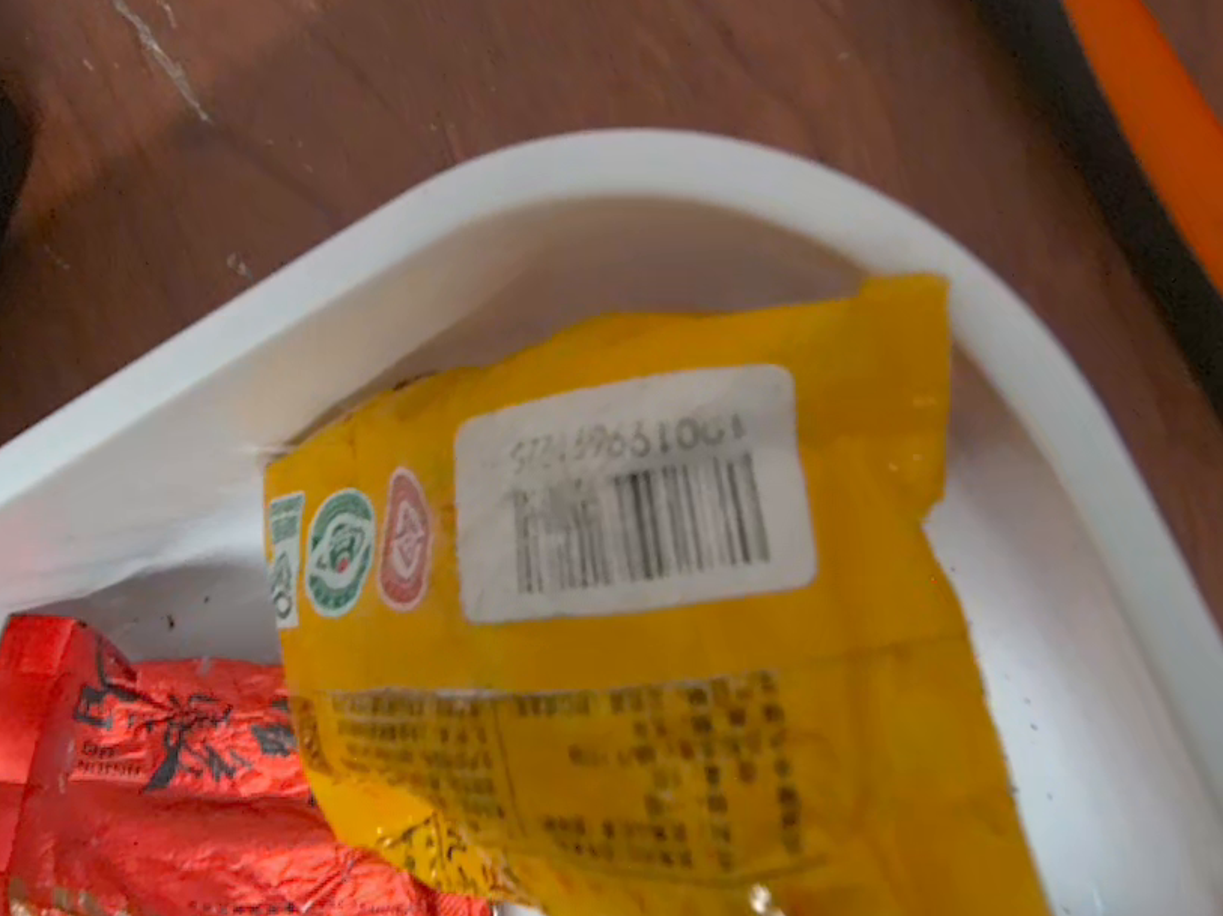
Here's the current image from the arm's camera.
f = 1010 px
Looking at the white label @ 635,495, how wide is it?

20 millimeters

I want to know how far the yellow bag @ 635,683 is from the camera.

91 millimeters

